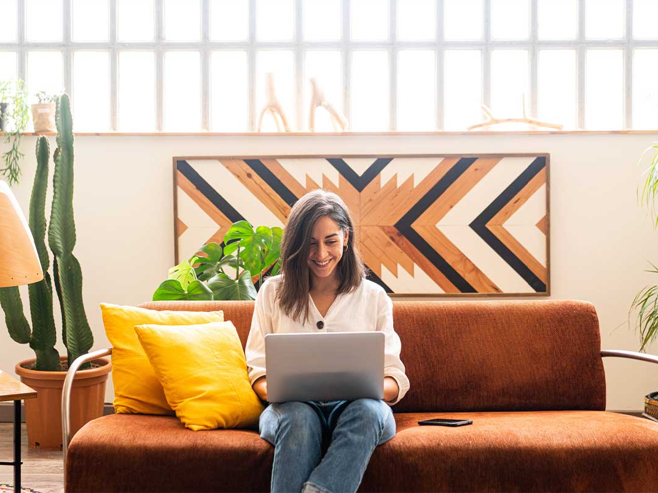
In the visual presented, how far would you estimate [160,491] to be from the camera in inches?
78.9

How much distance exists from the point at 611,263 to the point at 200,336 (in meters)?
2.58

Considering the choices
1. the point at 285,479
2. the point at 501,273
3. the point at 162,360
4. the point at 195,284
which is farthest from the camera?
the point at 501,273

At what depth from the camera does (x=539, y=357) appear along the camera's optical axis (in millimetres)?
2537

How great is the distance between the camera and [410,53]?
4220mm

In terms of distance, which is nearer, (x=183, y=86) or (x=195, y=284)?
(x=195, y=284)

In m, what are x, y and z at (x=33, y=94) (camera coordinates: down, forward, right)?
(-0.90, 4.08, -1.75)

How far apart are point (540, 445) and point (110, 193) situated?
9.30ft

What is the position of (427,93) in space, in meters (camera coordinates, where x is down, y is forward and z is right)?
(-0.94, 4.23, 0.60)

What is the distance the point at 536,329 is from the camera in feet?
8.46

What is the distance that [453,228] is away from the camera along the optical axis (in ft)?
12.9

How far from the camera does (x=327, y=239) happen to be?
88.5 inches

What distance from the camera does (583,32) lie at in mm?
4156

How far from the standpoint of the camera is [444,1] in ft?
13.7

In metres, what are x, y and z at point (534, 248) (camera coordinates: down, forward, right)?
(0.01, 3.91, 1.16)

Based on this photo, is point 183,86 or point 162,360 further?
point 183,86

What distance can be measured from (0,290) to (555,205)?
295cm

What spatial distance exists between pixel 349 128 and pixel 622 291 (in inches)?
72.1

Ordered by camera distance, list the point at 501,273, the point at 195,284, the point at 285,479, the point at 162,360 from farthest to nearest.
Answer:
the point at 501,273 → the point at 195,284 → the point at 162,360 → the point at 285,479

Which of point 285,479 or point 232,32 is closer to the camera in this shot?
point 285,479

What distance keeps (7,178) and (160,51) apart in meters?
1.17

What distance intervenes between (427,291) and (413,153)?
31.2 inches

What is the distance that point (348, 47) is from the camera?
13.8 ft
